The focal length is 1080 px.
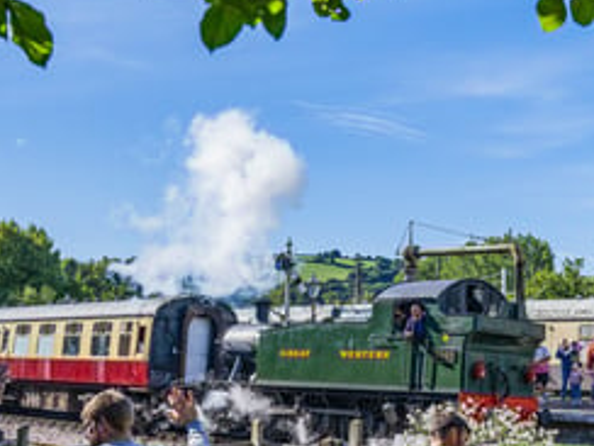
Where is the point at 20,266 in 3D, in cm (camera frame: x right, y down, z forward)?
(-1808, 298, 7521)

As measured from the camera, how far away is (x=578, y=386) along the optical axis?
2626 cm

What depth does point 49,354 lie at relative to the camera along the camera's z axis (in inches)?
1162

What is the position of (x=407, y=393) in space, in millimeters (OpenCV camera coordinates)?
(1943, 2989, 18708)

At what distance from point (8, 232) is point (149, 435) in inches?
2261

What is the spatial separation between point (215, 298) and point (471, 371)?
34.3 feet

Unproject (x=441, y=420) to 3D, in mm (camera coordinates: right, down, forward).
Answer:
(741, 1012, 5445)

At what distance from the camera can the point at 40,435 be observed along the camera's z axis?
24.4 metres

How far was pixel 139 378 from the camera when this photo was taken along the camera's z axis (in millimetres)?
25822

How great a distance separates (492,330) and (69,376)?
13873mm

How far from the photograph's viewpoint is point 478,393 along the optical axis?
17629 millimetres

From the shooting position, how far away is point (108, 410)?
5.34 m

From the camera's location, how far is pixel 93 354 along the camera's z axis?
2787cm

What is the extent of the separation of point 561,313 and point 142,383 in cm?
1170

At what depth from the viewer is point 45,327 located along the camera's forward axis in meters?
30.1

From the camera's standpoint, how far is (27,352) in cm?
3060

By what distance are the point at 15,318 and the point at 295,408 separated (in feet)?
43.3
